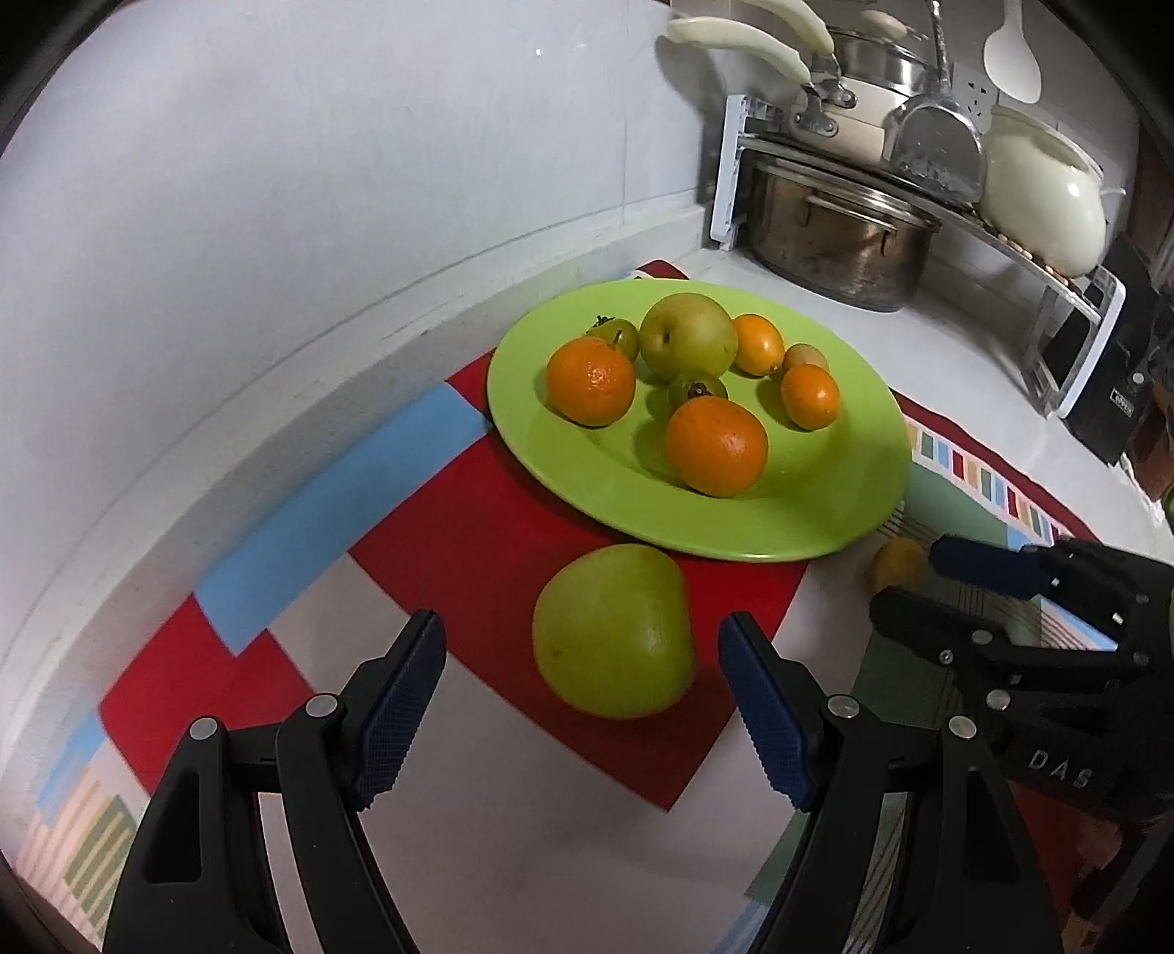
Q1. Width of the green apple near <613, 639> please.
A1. 41 millimetres

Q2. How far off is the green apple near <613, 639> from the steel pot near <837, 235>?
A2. That's roughly 375 millimetres.

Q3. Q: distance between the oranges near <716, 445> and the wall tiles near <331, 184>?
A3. About 186 millimetres apart.

